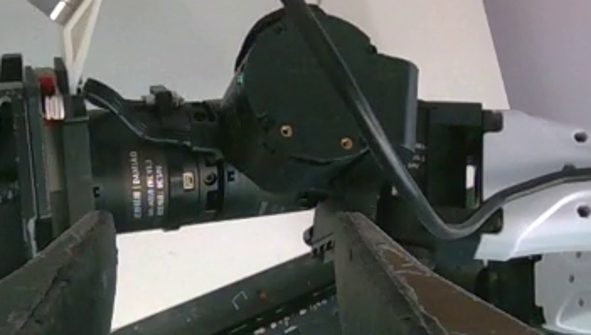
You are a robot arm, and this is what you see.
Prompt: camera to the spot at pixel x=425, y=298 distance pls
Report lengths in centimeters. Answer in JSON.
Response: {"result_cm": 9.8}

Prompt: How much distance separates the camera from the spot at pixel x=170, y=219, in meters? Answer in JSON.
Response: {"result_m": 0.311}

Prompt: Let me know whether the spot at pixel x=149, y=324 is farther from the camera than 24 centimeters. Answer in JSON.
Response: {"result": true}

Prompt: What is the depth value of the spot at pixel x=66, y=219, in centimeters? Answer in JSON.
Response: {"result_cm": 26.0}

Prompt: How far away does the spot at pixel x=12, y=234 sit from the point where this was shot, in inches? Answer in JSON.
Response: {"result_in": 10.2}

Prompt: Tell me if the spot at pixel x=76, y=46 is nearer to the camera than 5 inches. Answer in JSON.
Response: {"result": false}

